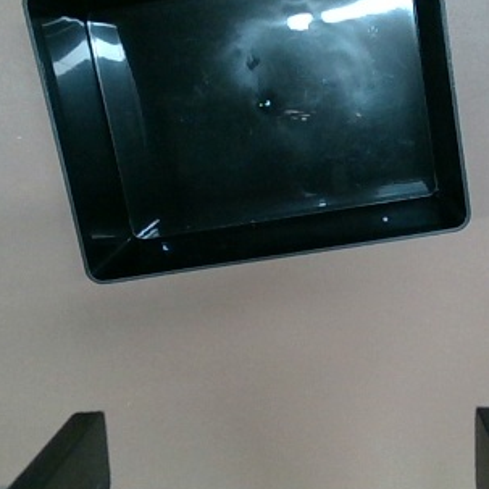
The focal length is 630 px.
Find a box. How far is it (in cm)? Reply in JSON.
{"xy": [443, 94], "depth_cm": 52.7}
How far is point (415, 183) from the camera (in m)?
0.597
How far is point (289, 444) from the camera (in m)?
0.650
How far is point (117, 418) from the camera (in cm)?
64.7
